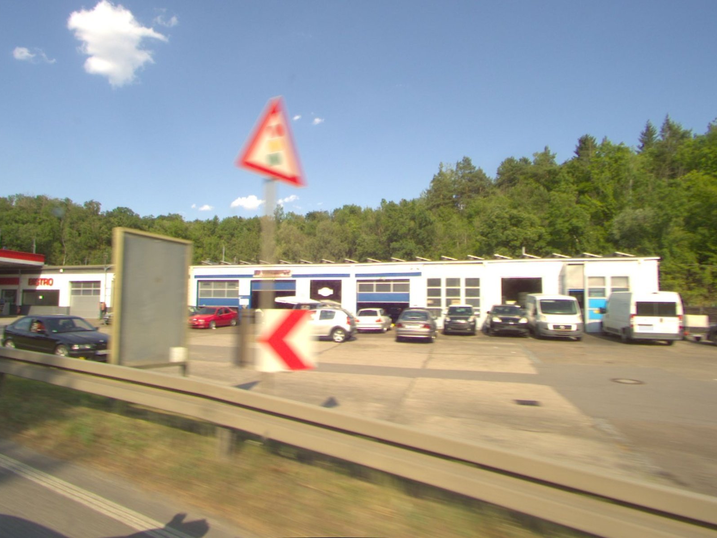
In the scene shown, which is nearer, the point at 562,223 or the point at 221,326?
the point at 221,326

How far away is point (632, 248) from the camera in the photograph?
55810mm

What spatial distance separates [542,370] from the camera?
545 inches

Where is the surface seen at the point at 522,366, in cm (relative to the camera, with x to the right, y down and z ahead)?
(530, 304, 1459)

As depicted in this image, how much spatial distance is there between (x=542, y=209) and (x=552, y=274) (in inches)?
2041

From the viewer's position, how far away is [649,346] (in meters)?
21.3

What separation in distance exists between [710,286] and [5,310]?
227 feet

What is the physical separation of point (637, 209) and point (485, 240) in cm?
2010

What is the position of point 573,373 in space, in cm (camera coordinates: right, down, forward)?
(636, 299, 1345)

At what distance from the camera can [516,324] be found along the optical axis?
22831 millimetres

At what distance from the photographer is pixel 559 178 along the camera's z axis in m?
79.4

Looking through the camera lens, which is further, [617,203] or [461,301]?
[617,203]

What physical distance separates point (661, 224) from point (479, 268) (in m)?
32.7

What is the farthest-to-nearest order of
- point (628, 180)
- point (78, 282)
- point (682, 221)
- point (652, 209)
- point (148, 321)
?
point (628, 180)
point (652, 209)
point (682, 221)
point (78, 282)
point (148, 321)

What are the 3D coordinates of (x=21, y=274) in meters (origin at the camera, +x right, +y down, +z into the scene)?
(-30.81, 0.48, 38.29)

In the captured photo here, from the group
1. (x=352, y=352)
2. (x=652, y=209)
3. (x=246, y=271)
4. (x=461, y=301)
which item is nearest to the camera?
(x=352, y=352)

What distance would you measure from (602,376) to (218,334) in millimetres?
19115

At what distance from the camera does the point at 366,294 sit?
3067 cm

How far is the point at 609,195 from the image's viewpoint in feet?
208

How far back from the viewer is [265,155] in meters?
3.78

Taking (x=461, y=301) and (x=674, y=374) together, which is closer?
(x=674, y=374)

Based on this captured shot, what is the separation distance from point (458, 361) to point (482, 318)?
1355 centimetres

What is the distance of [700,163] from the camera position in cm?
6151
